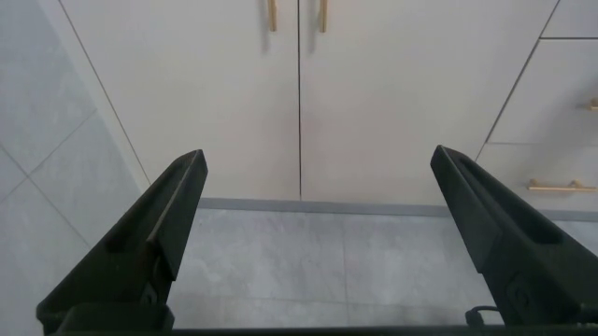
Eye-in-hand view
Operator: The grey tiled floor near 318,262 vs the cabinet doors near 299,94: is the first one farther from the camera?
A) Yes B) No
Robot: A)
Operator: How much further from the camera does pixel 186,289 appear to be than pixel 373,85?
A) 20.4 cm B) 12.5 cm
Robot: A)
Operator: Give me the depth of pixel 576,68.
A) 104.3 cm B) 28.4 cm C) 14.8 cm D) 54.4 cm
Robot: D)
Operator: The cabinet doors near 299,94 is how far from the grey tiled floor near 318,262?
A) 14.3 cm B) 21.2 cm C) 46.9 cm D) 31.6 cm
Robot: C)
